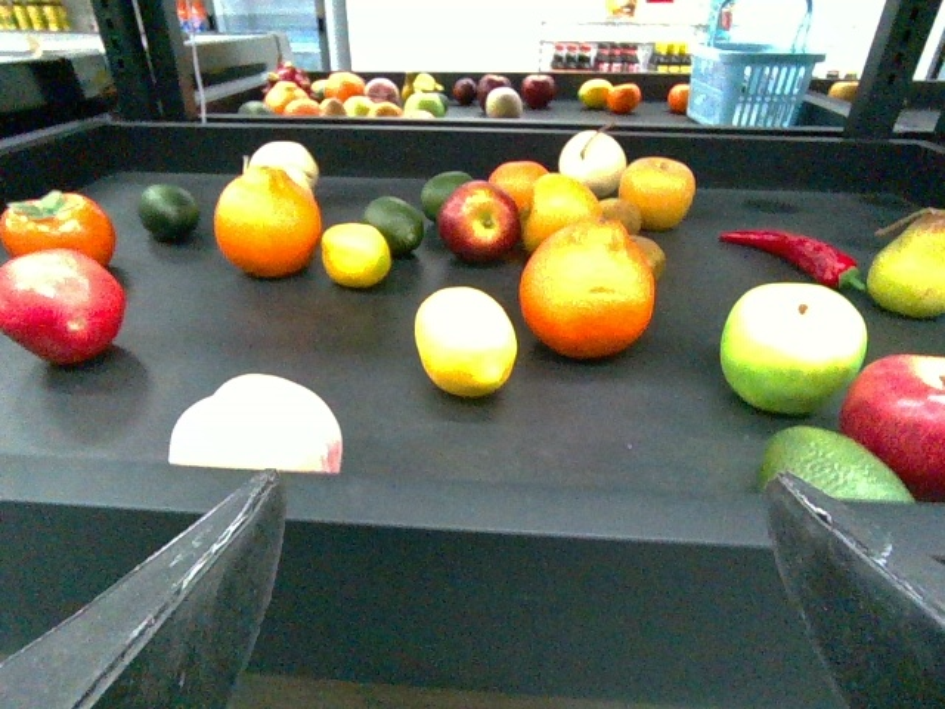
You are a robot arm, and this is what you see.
**Question:** Should a gripper that must stay clear of the big orange at (586, 290) avoid moving right from the smaller yellow fruit at (356, 256), as seen by the camera?
a: no b: yes
**Answer:** b: yes

**Question:** Which of the big orange at (586, 290) or the smaller yellow fruit at (356, 256) could be slid right, as the camera sees it, without getting any closer to the other?
a: the smaller yellow fruit b: the big orange
**Answer:** b: the big orange

